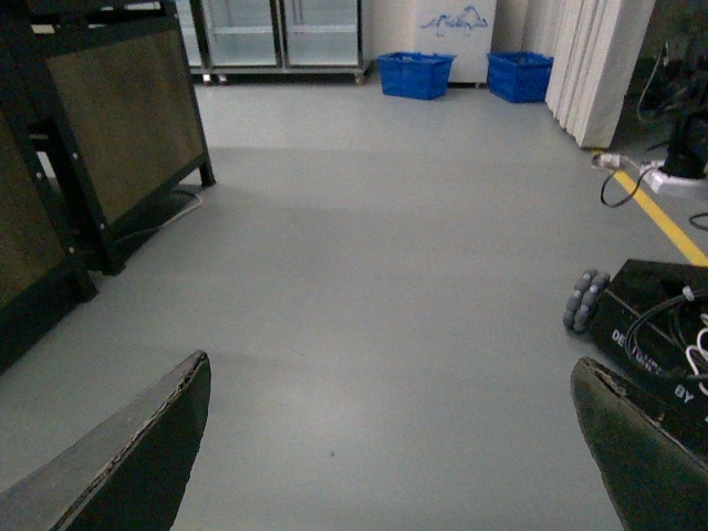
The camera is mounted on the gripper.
1. How far is pixel x=632, y=406 from where the picture was taken (inches)? Round it. Tell me briefly.
3 inches or so.
2. How far is pixel x=80, y=298 from where the picture was taken (inches)? Round it. Tell me briefly.
45 inches or so.
3. How far is pixel x=32, y=177 from where the picture was taken (inches)? Round it. Tell me briefly.
40 inches or so.
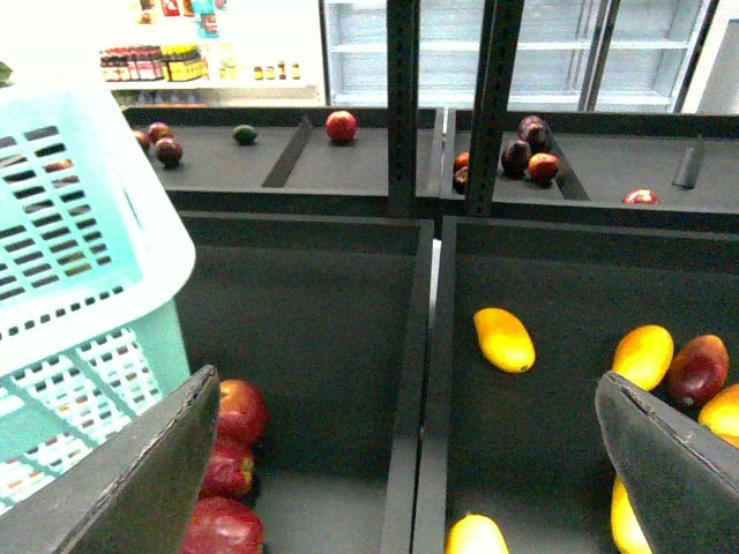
4. How far is the basket at x=69, y=266 from where the picture was taken (inches)? Round it. Tell me briefly.
17 inches or so.
5. How far is the avocado at x=245, y=135 from where the picture was taken (inches)? Round it. Tell me briefly.
56 inches or so.
6. How far is the red-green mango at x=699, y=369 from where the picture was taken (inches)? Round it. Tell me briefly.
22 inches or so.
